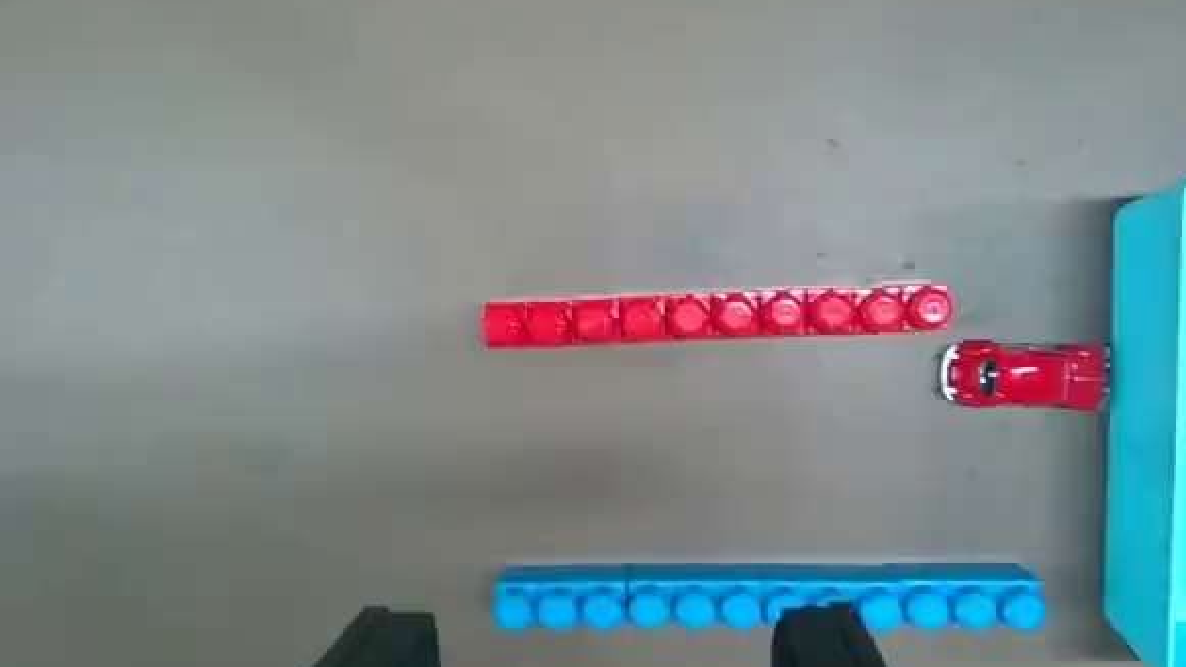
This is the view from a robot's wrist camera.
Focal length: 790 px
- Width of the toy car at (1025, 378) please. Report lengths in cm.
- roughly 4 cm
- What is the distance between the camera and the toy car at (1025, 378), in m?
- 0.53 m.
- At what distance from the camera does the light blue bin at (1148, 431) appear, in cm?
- The light blue bin at (1148, 431) sits about 50 cm away.
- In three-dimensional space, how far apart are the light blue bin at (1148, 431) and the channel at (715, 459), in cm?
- 28 cm
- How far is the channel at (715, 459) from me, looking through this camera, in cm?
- About 58 cm.
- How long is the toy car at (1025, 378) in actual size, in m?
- 0.11 m, roughly.
